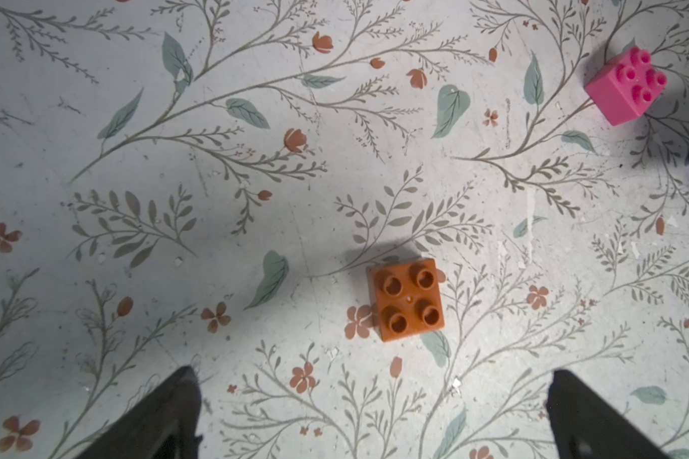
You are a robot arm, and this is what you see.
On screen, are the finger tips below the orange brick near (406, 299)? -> yes
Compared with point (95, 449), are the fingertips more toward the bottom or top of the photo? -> top
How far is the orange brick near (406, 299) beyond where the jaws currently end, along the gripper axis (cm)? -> ~6.0cm
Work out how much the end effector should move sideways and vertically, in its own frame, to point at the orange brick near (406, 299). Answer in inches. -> 0.4in to the right and 1.0in down
